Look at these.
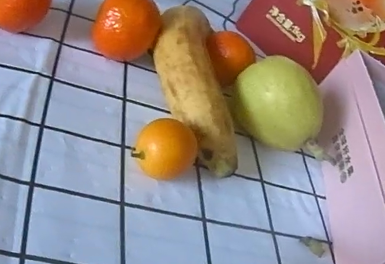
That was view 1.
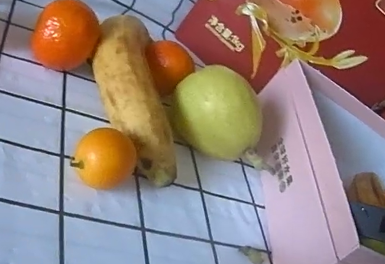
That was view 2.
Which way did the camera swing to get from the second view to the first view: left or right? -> left
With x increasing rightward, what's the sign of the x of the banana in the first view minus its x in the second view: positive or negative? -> positive
